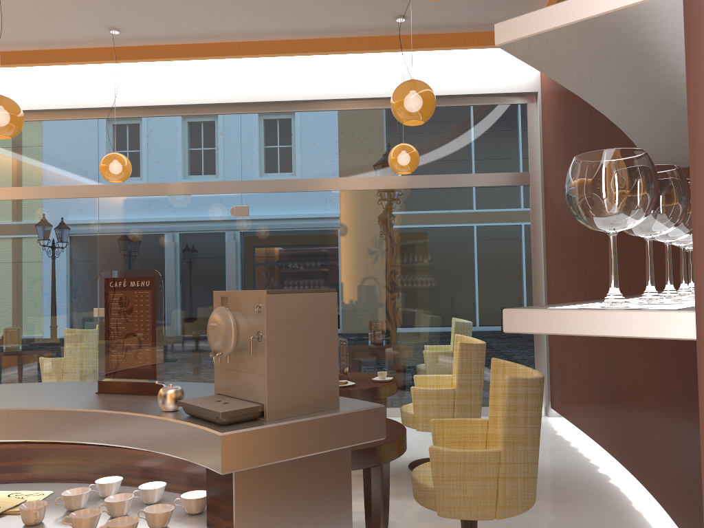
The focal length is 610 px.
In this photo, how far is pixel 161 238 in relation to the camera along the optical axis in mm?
6849

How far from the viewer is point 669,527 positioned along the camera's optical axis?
11.6 ft

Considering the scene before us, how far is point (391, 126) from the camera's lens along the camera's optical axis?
676cm

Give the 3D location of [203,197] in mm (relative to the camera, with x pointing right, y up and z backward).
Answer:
(-1662, 744, -6840)

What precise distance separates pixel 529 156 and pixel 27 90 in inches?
223

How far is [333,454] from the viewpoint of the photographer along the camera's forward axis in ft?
5.75

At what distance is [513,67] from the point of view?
6624mm

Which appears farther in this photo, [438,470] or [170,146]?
[170,146]

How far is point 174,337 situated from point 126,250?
3.71ft

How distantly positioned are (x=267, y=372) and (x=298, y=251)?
5.22m

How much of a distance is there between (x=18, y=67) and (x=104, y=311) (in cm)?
569

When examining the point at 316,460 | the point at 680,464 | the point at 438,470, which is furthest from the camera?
the point at 680,464

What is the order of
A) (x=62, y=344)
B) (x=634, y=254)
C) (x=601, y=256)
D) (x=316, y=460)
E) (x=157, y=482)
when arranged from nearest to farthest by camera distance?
(x=316, y=460) → (x=157, y=482) → (x=634, y=254) → (x=601, y=256) → (x=62, y=344)

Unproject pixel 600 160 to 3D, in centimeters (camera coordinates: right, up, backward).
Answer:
(34, 14, -84)

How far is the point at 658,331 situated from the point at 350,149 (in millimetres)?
6191

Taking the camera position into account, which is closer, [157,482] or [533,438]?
[157,482]

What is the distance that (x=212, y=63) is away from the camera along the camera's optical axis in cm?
660

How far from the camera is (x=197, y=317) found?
680cm

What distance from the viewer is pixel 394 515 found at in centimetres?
382

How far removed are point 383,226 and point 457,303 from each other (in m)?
1.17

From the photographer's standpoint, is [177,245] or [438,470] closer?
[438,470]

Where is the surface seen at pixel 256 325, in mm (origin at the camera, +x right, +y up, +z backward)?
(-252, -163, -1613)

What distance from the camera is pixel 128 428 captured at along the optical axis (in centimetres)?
173
